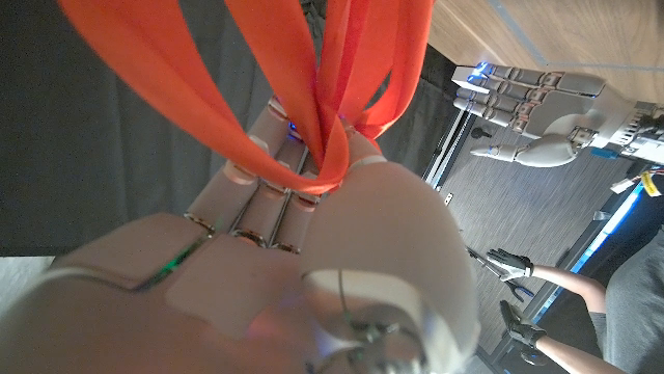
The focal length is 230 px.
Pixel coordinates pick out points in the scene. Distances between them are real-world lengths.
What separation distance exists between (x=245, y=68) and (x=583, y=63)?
78.3 centimetres

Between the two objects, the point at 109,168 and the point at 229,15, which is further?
the point at 109,168

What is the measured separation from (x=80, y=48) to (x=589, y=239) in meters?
2.293

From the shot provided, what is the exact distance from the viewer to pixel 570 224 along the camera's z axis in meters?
1.426

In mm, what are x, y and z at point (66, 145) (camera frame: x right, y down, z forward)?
(-615, -102, 543)

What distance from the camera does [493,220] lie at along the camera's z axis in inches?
68.60

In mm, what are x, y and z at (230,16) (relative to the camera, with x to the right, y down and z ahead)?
(-227, -383, 541)

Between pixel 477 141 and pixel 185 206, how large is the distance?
204.8 centimetres

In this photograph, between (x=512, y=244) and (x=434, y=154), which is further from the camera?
(x=512, y=244)

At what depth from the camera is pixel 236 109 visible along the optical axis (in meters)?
0.652

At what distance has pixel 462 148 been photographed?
6.404 feet

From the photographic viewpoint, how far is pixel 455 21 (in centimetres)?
52.1

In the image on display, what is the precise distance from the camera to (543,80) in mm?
356

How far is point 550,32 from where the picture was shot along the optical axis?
0.439 m

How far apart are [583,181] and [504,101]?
1601mm

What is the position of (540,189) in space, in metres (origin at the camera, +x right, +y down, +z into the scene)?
(1.420, -0.020, 1.536)

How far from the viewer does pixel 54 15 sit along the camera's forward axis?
1.424ft

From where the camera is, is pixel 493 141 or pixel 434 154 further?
pixel 493 141

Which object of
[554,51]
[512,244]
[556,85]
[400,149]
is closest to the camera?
[556,85]

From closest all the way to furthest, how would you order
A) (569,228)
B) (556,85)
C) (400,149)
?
(556,85)
(400,149)
(569,228)

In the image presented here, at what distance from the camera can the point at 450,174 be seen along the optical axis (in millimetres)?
2016

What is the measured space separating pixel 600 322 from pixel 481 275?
757mm

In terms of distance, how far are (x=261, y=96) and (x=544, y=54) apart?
0.694m
